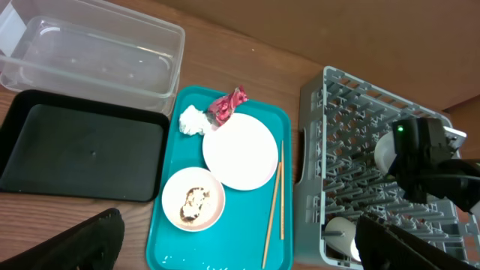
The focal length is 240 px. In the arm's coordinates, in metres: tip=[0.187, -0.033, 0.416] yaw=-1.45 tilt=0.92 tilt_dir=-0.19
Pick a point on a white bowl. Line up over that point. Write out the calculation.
White bowl: pixel (192, 177)
Going straight down, the gripper lands at: (155, 235)
Offset right in the image ≈ 0.054 m
Offset up in the image ≈ 0.108 m
Image right, in the arm's axes = (cos(yaw), sin(yaw)) = (cos(-1.45), sin(-1.45)) = (0.121, -0.993)
Image up, in the arm's axes = (-sin(yaw), cos(yaw)) = (0.993, 0.121)
Move = offset right * image right + offset up * image up = 0.054 * (0.121, -0.993) + 0.108 * (0.993, 0.121) = (0.114, -0.041) m
New position = tip + move = (0.187, -0.033) + (0.114, -0.041) = (0.301, -0.074) m
Length of the move = sqrt(0.114^2 + (-0.041)^2) = 0.121 m
Lined up before moving (within 0.02 m)? 0.121 >= 0.02, so no
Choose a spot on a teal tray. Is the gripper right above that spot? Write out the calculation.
Teal tray: pixel (223, 247)
Going straight down, the gripper lands at: (155, 235)
Offset right in the image ≈ 0.136 m
Offset up in the image ≈ -0.023 m
Image right, in the arm's axes = (cos(yaw), sin(yaw)) = (cos(-1.45), sin(-1.45)) = (0.121, -0.993)
Image up, in the arm's axes = (-sin(yaw), cos(yaw)) = (0.993, 0.121)
Move = offset right * image right + offset up * image up = 0.136 * (0.121, -0.993) + (-0.023) * (0.993, 0.121) = (-0.006, -0.138) m
New position = tip + move = (0.187, -0.033) + (-0.006, -0.138) = (0.181, -0.171) m
Length of the move = sqrt((-0.006)^2 + (-0.138)^2) = 0.138 m
Lined up (within 0.02 m)? 0.138 >= 0.02, so no
